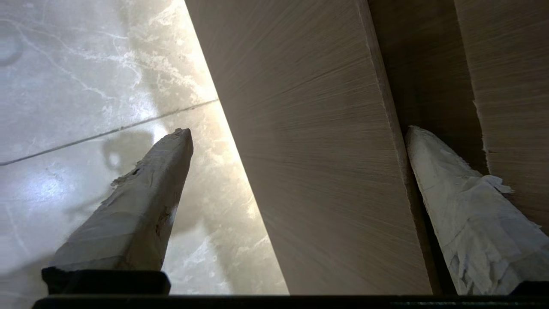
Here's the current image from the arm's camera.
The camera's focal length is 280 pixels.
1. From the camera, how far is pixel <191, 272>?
roughly 52.0cm
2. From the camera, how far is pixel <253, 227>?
roughly 55.0cm
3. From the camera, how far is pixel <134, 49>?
roughly 46.9cm
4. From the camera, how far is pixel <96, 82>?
roughly 45.5cm
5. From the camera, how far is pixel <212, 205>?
roughly 52.1cm
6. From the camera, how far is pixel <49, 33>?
roughly 43.3cm
